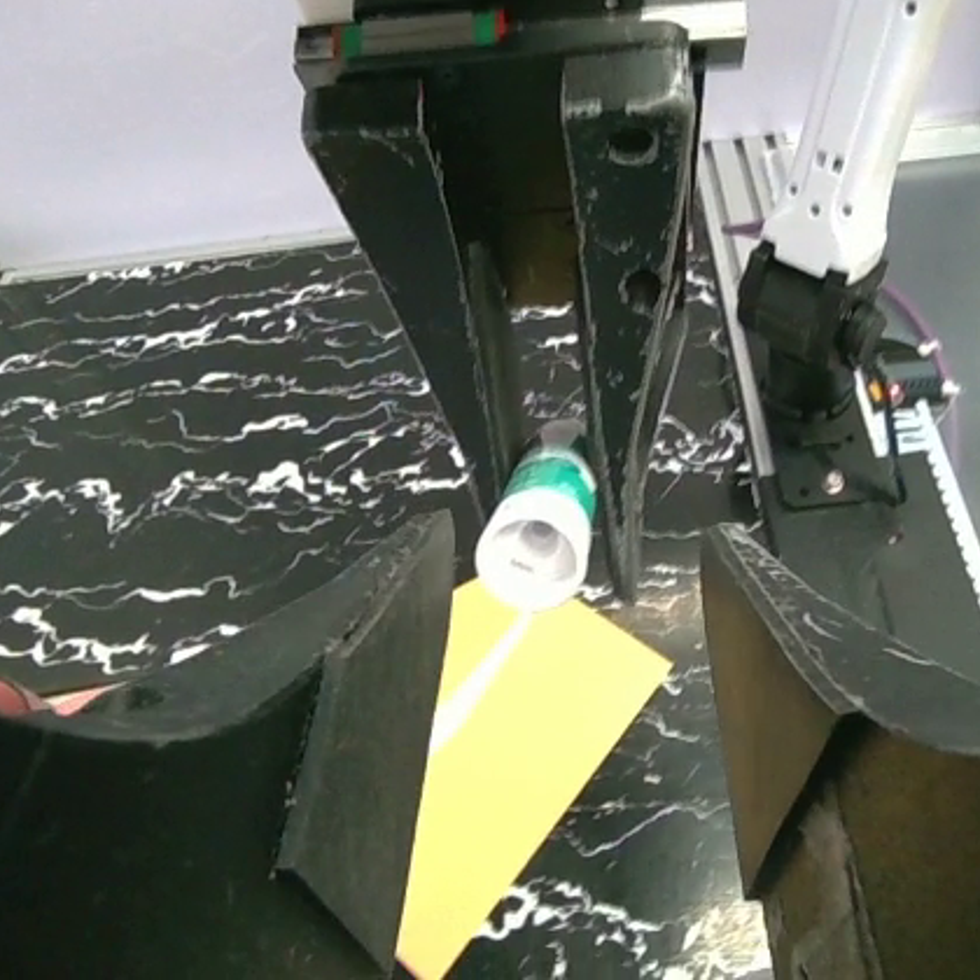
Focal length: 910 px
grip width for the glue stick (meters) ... 0.017
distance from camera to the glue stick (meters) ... 0.164
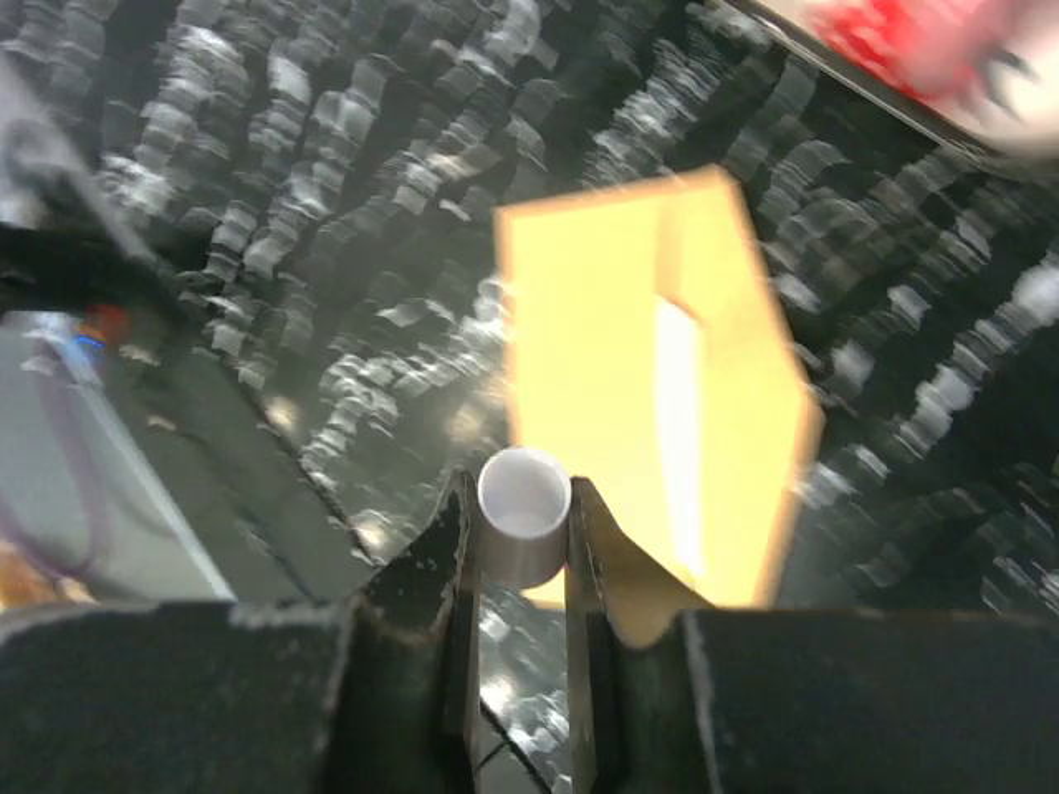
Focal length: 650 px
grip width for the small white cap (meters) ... 0.016
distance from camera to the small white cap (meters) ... 0.126
